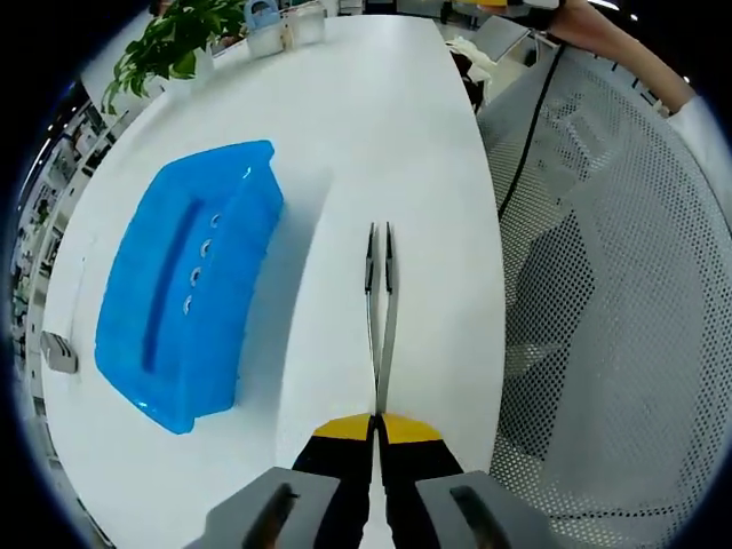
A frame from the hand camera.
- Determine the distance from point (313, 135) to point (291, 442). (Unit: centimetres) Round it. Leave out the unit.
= 25
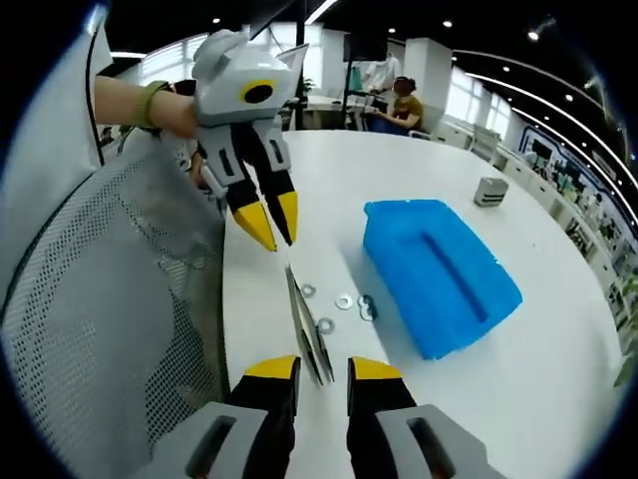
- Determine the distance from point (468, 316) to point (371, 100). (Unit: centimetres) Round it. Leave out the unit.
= 232
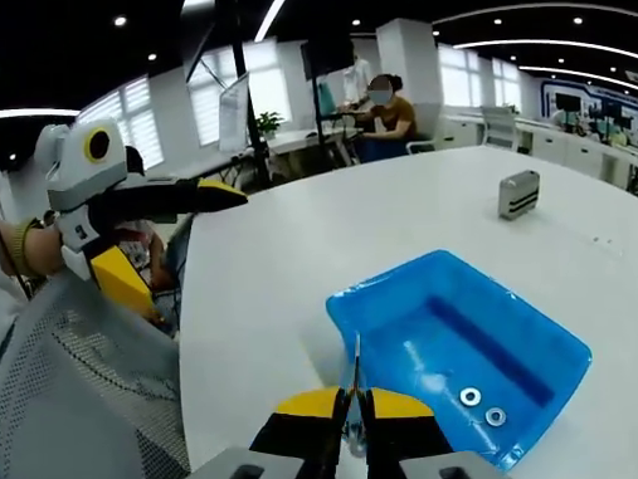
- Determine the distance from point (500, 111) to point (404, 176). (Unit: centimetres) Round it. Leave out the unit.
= 245
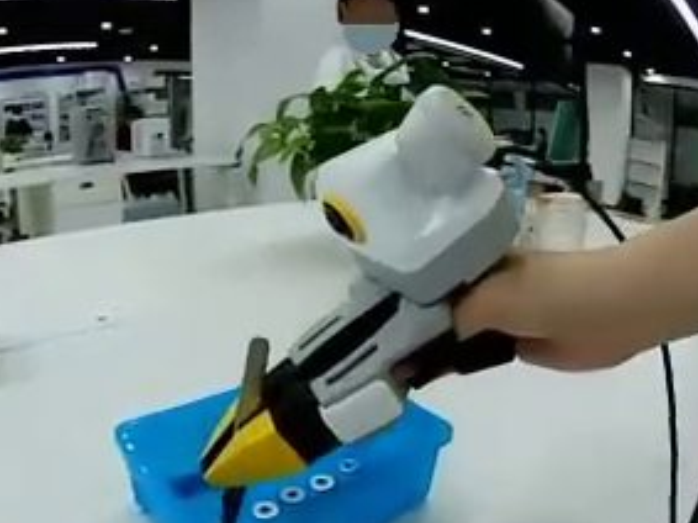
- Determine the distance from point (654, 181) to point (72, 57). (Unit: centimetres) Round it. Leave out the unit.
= 619
